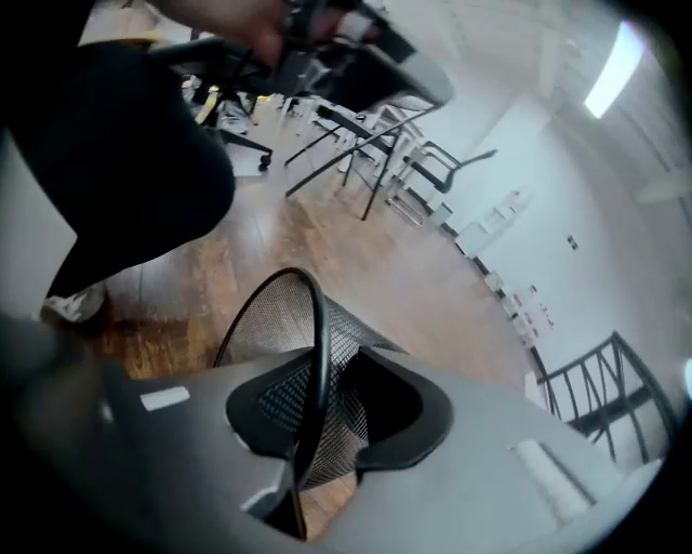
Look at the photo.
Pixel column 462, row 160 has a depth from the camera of 180.3 cm.
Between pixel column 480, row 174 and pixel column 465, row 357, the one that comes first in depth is pixel column 465, row 357.
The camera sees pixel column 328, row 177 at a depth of 110.4 cm.
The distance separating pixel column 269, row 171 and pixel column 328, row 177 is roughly 46.3 cm.
